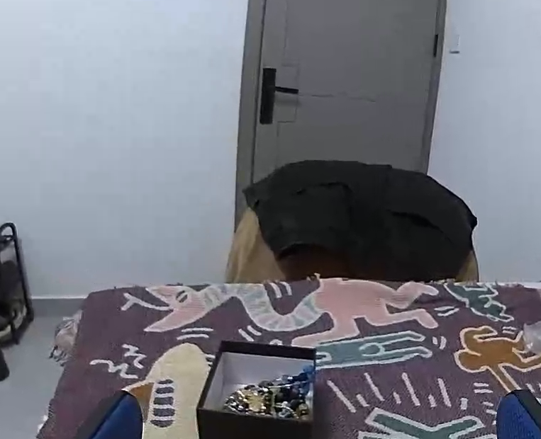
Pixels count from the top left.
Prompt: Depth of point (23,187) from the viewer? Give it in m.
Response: 1.7

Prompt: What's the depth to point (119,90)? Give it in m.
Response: 1.7

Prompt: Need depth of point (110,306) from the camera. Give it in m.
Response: 0.6

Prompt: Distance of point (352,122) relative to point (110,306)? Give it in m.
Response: 1.5

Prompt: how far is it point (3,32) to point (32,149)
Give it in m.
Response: 0.6

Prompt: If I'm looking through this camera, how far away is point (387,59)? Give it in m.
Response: 1.8

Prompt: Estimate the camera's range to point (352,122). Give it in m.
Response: 1.9

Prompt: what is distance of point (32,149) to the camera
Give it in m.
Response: 1.7

